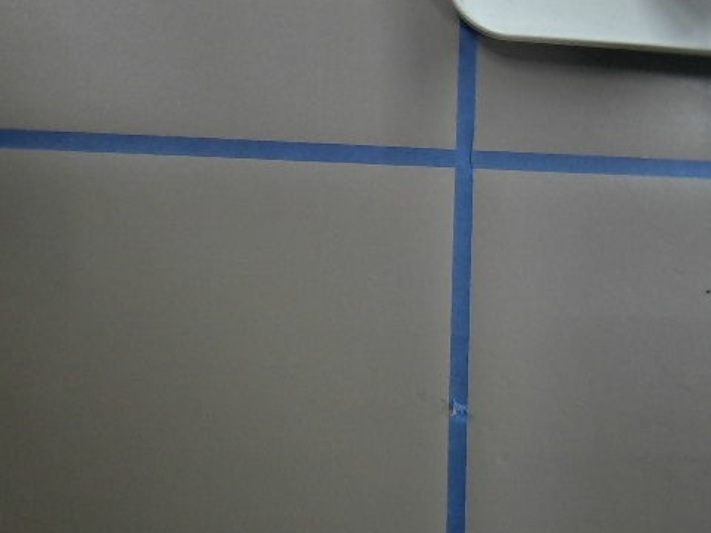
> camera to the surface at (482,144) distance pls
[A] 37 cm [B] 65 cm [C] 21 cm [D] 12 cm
[A] 37 cm
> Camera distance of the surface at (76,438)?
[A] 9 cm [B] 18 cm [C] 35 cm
[C] 35 cm
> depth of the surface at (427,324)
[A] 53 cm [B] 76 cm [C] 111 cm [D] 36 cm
[D] 36 cm
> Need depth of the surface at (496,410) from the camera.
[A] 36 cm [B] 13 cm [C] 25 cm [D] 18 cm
[A] 36 cm
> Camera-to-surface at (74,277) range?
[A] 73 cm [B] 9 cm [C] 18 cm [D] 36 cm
[D] 36 cm
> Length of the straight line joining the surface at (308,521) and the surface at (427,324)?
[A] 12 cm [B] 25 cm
[A] 12 cm
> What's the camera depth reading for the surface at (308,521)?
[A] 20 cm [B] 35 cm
[B] 35 cm
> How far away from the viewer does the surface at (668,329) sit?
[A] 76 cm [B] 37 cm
[B] 37 cm
